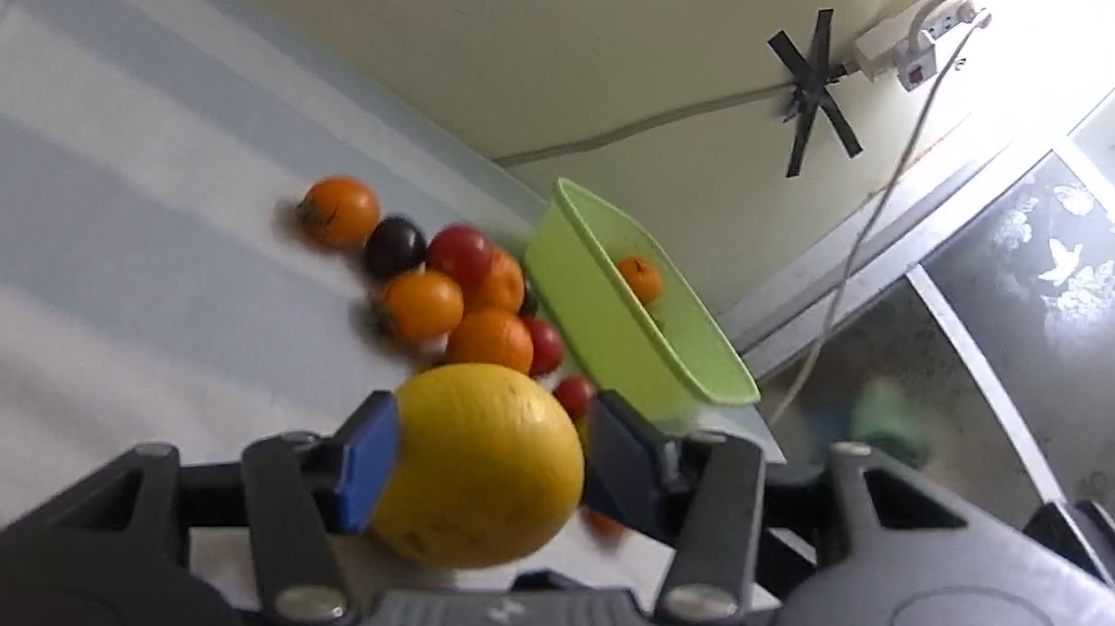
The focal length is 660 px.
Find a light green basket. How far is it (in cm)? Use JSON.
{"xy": [678, 366], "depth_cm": 33.0}
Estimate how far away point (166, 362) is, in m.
0.159
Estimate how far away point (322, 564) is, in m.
0.066
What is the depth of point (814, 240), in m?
0.776
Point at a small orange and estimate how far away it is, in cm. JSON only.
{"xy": [491, 334], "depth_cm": 25.2}
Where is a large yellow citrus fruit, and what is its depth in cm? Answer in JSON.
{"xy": [487, 478], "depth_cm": 14.6}
